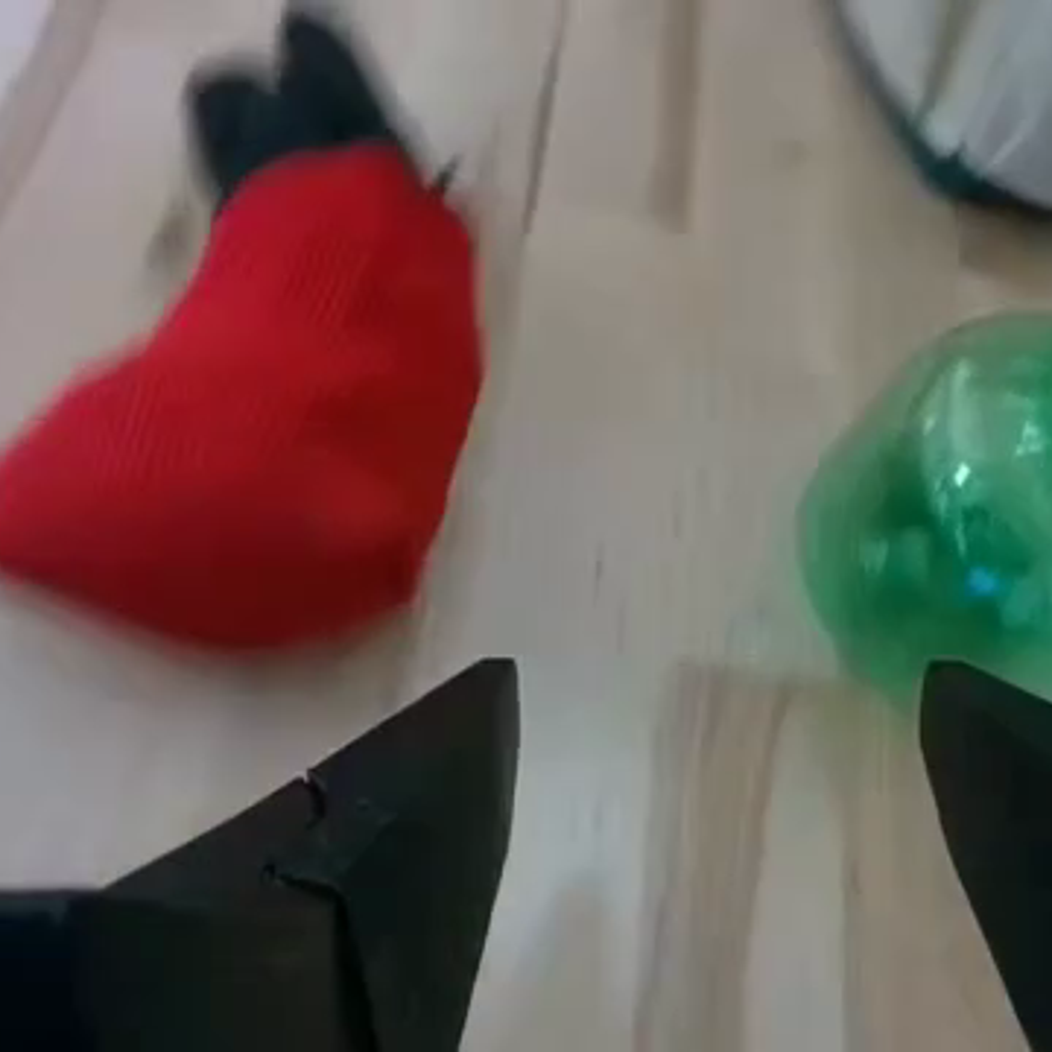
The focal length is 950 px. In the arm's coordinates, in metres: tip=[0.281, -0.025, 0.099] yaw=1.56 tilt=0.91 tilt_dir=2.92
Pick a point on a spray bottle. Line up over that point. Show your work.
Spray bottle: at (1027, 509)
Spot straight below the gripper: (564, 871)
Error right in the image ≈ 0.074 m
Error up in the image ≈ 0.057 m
Image right, in the arm's axes = (cos(yaw), sin(yaw)) = (cos(1.56), sin(1.56)) = (0.011, 1.000)
Image up, in the arm's axes = (-sin(yaw), cos(yaw)) = (-1.000, 0.011)
Move = error right · image right + error up · image up = 0.074 · (0.011, 1.000) + 0.057 · (-1.000, 0.011) = (-0.056, 0.075) m
New position = tip + move = (0.281, -0.025) + (-0.056, 0.075) = (0.225, 0.050) m
Distance to move = √((-0.056)² + 0.075²) = 0.094 m
Already lined up (within 0.02 m)? 0.094 ≥ 0.02, so no
